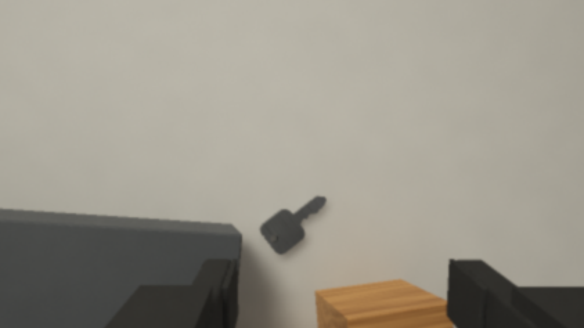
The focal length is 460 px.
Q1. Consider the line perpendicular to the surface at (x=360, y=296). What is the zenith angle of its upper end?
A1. Around 90°

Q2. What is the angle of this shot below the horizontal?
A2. Around 76°

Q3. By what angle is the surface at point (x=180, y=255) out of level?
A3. Around 0°

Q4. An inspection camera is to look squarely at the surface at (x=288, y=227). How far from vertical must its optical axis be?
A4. Around 0°

